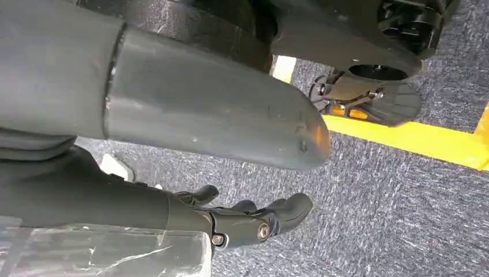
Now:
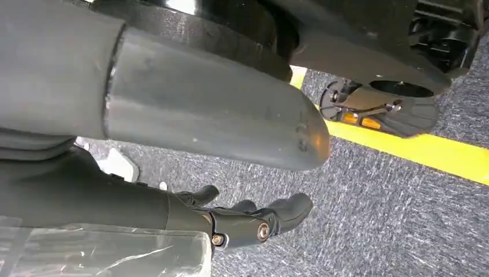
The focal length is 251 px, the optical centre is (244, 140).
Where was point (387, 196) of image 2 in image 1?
[377, 184]
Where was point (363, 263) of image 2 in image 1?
[357, 250]
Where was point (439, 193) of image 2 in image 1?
[426, 178]
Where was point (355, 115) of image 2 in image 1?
[342, 107]
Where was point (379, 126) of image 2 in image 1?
[365, 116]
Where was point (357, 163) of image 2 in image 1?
[347, 153]
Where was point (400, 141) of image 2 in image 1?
[387, 130]
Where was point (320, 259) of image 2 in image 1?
[316, 250]
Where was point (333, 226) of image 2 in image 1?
[327, 217]
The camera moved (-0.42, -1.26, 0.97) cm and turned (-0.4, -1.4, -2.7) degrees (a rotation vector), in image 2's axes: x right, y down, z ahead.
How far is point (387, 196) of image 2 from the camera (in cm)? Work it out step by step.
Same point in image 1: (377, 184)
Lens distortion: small
Corrected for the turn = (377, 184) rotated by (0.4, 1.4, 2.7) degrees = (383, 189)
Disparity in y = 189 - 196 = -7 px, too small to triangulate
Depth ≈ 51.1 cm
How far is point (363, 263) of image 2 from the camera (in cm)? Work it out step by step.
Same point in image 1: (357, 250)
Lens distortion: small
Corrected for the turn = (357, 250) rotated by (0.4, 1.4, 2.7) degrees = (359, 255)
Disparity in y = 255 - 263 = -8 px, too small to triangulate
Depth ≈ 52.8 cm
